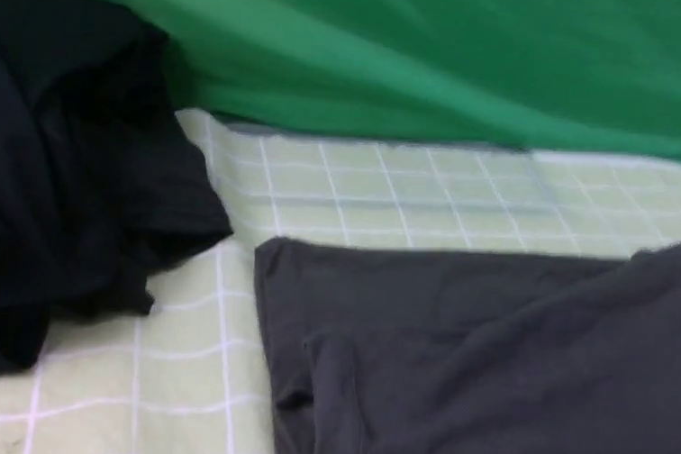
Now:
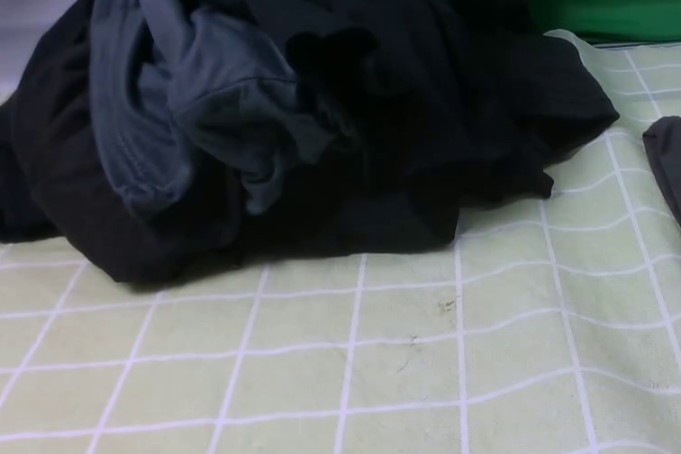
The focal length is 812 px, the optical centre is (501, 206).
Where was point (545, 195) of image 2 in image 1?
[144, 312]
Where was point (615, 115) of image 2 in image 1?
[229, 231]
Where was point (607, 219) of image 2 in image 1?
[200, 345]
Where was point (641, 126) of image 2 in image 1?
[256, 238]
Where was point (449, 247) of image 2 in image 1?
[30, 371]
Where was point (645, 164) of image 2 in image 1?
[250, 285]
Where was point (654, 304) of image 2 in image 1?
[224, 446]
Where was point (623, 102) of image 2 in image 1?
[245, 204]
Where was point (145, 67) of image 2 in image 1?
out of view
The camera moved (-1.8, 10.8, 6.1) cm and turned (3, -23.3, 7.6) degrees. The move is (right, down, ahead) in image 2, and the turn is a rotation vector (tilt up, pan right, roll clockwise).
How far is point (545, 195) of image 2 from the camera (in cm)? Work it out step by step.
In image 1: (144, 312)
Lens distortion: small
Corrected for the turn = (144, 312) rotated by (-3, 23.3, -7.6) degrees = (511, 367)
Shift in y = 367 − 195 = 172 px
Pixels from centre = 367 − 206 = 161 px
Depth = (focal length × move down − pixels from centre × move ahead) / shift = (812 × 10.8 − 161 × 6.1) / 172 = (8769.6 − 982.1) / 172 = 7787.5 / 172 = 45.3 cm
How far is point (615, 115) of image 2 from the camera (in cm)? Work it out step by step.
In image 1: (229, 231)
Lens distortion: small
Corrected for the turn = (229, 231) rotated by (-3, 23.3, -7.6) degrees = (576, 285)
Shift in y = 285 − 115 = 170 px
Pixels from centre = 285 − 206 = 79 px
Depth = (focal length × move down − pixels from centre × move ahead) / shift = (812 × 10.8 − 79 × 6.1) / 170 = (8769.6 − 481.9) / 170 = 8287.7 / 170 = 48.8 cm
